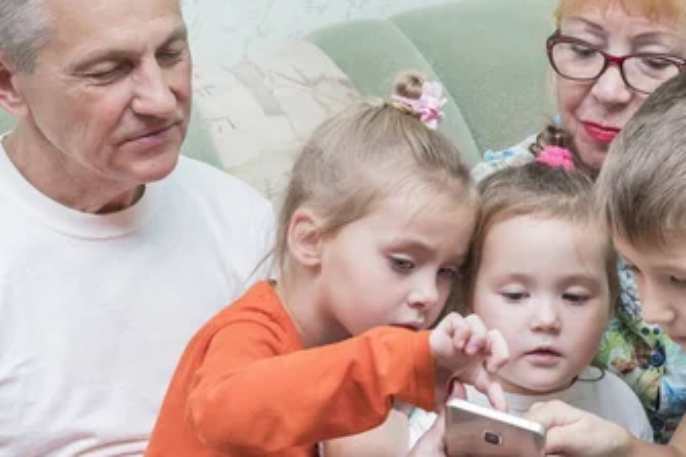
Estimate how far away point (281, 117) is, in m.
2.275
